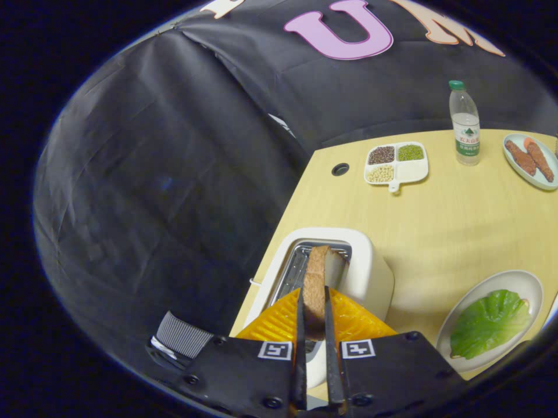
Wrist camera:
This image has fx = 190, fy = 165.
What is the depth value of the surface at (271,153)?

29.7 inches.

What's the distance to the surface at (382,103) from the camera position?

19.3 inches.

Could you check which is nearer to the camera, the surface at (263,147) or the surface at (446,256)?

The surface at (446,256).

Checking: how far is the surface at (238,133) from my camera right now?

25.9 inches.

